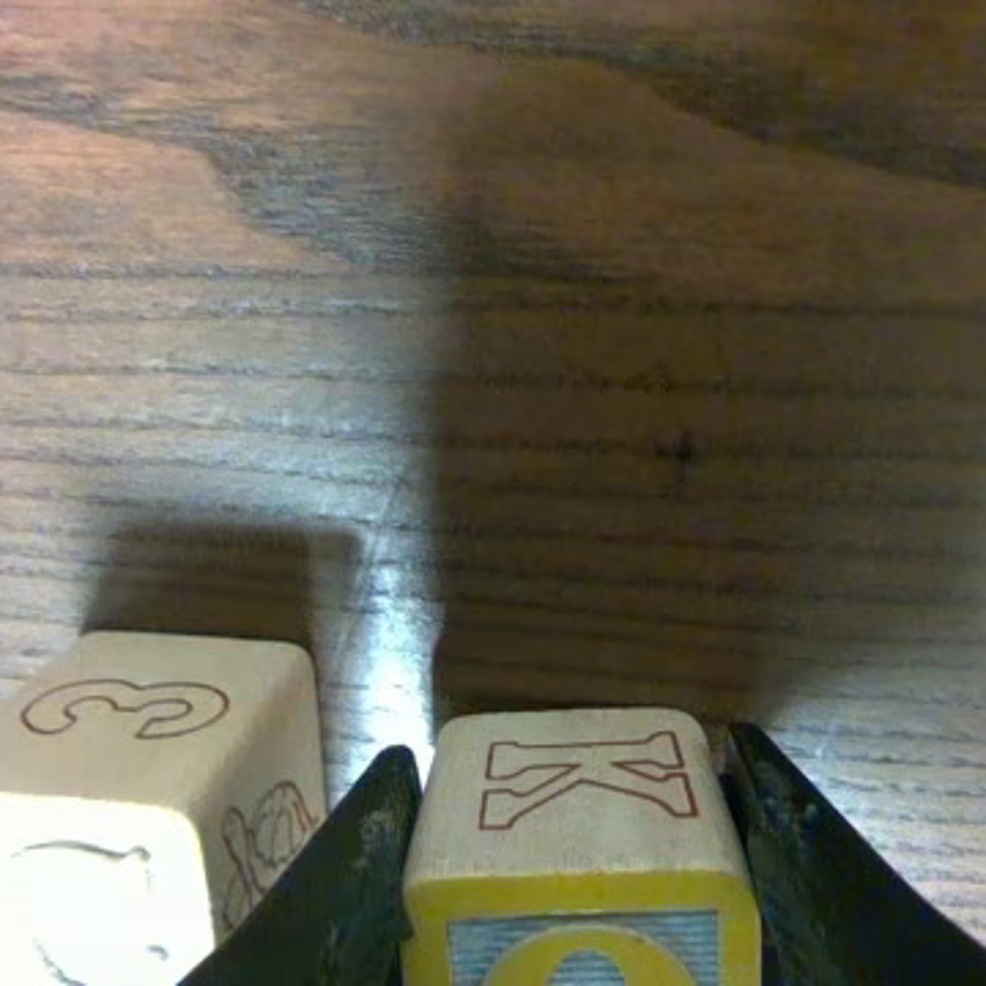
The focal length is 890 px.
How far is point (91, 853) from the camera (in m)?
0.076
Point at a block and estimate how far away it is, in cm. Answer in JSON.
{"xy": [579, 886], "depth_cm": 7.3}
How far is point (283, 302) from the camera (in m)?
0.092
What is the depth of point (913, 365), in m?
0.088
